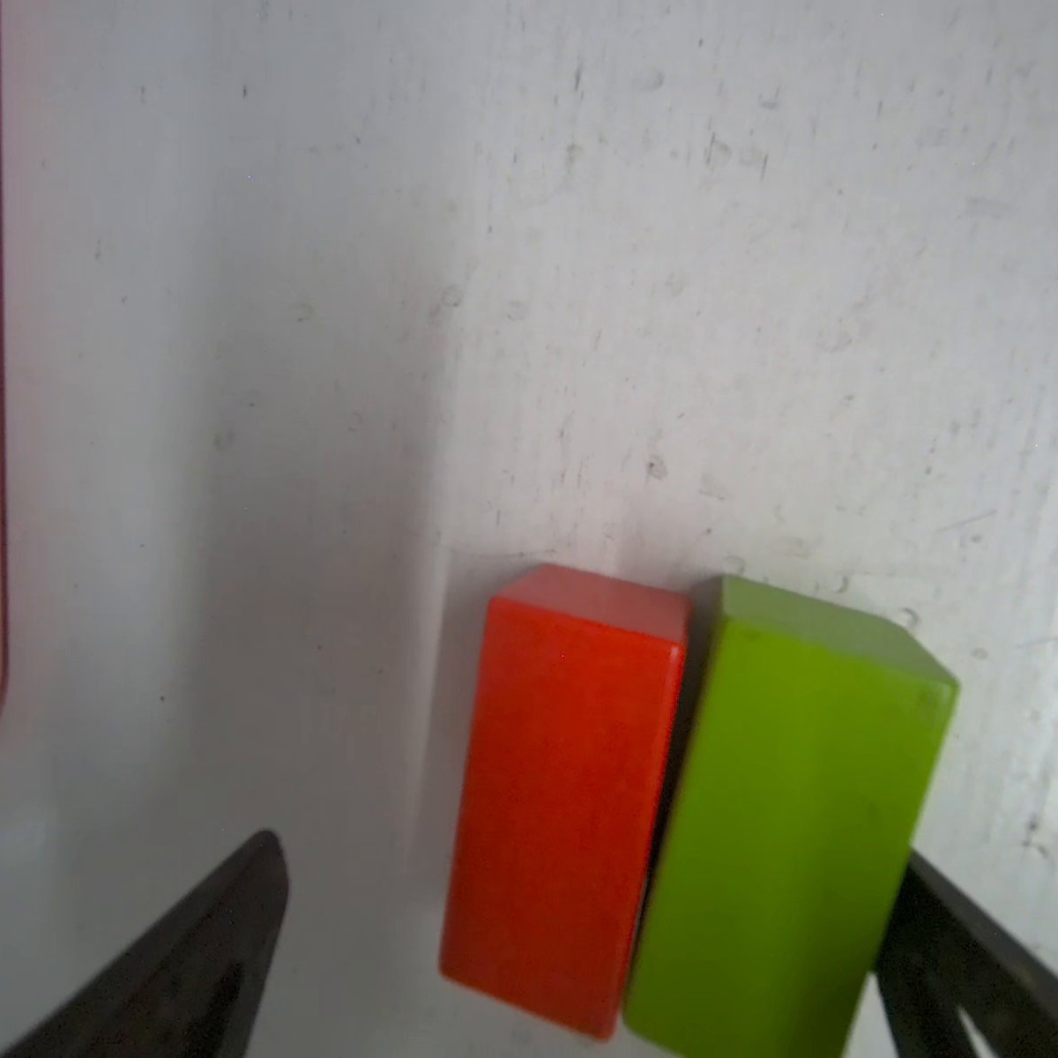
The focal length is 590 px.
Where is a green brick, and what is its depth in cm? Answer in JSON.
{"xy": [788, 823], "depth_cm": 7.9}
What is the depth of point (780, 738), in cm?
7.8
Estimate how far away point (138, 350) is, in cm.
13.7
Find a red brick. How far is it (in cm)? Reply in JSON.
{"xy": [565, 799], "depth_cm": 8.7}
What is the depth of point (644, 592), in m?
0.105
